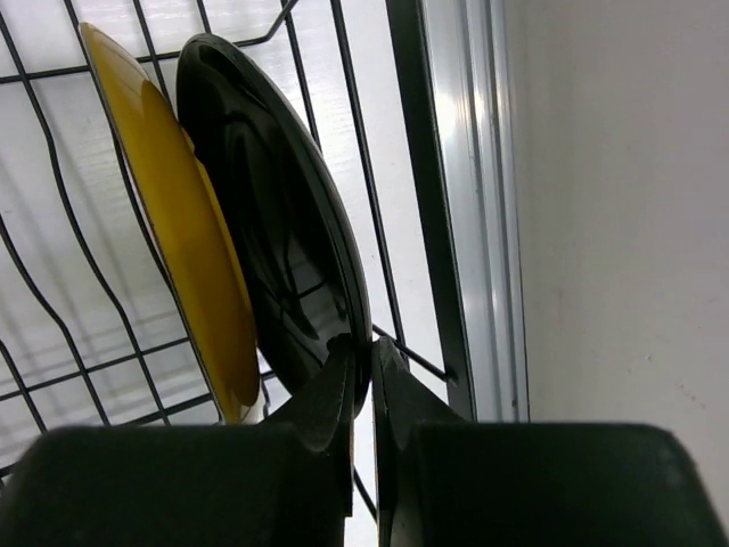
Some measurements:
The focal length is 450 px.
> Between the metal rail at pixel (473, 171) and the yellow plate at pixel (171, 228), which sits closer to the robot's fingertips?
yellow plate
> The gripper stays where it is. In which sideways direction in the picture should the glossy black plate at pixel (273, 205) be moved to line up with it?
right
